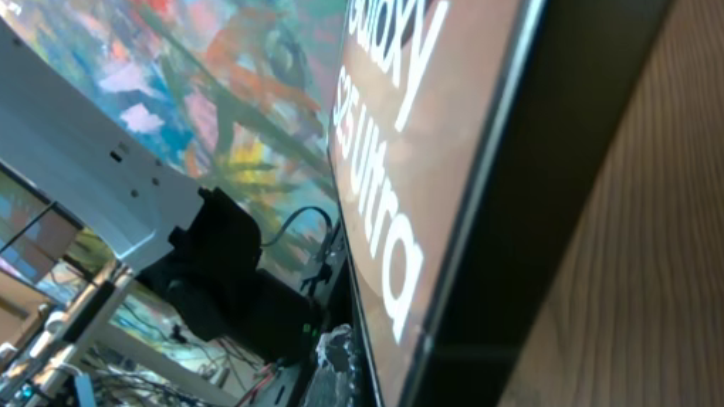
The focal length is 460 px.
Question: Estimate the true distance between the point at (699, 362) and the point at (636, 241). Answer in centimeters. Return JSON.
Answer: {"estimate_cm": 7.6}

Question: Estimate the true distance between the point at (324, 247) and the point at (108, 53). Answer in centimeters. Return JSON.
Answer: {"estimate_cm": 92.8}

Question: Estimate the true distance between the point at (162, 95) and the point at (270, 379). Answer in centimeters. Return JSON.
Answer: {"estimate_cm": 96.6}

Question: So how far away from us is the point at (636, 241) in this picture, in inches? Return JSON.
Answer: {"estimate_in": 10.1}

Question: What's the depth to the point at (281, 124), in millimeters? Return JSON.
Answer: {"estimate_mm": 1090}

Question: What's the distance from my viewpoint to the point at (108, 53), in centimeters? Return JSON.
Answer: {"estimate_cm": 109.1}

